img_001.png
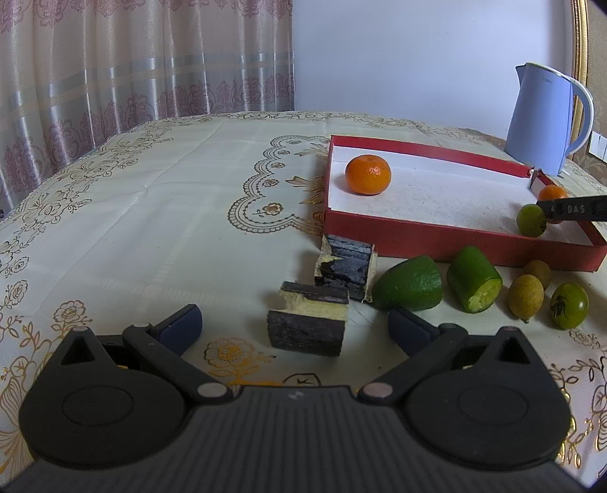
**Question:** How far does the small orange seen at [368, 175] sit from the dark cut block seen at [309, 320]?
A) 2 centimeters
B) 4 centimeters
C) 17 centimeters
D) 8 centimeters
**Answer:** C)

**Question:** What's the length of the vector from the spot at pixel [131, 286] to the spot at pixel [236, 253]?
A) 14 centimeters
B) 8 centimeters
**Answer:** B)

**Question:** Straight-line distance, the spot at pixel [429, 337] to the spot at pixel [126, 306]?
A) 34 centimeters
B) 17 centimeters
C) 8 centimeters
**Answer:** B)

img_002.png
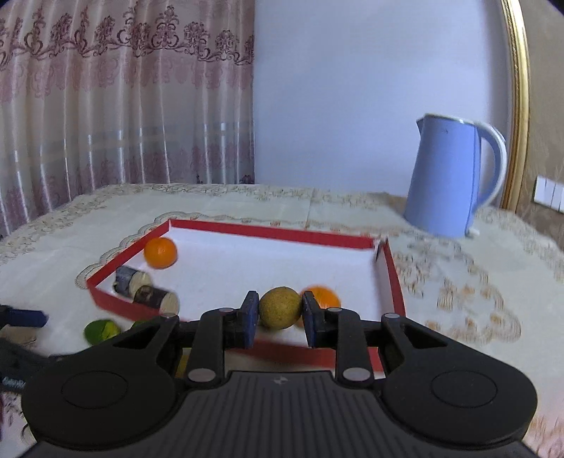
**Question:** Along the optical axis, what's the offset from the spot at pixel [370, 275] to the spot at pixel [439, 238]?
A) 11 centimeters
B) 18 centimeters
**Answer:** A)

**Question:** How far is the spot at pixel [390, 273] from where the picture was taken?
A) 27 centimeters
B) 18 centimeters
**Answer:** A)

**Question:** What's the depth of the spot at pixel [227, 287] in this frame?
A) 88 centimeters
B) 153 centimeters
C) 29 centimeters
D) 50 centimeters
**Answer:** C)

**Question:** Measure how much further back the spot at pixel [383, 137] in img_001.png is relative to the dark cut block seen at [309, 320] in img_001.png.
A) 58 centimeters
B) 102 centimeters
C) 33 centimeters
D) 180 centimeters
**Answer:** C)

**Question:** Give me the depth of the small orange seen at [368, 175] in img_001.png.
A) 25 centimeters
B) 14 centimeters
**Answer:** A)

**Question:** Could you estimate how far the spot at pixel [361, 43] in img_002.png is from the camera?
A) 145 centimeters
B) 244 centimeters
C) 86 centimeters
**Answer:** C)

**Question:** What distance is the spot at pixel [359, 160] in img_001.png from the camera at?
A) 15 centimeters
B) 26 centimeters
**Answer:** B)

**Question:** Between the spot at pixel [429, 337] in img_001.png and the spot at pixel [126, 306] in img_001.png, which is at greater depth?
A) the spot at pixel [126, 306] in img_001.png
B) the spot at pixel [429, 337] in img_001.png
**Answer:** A)

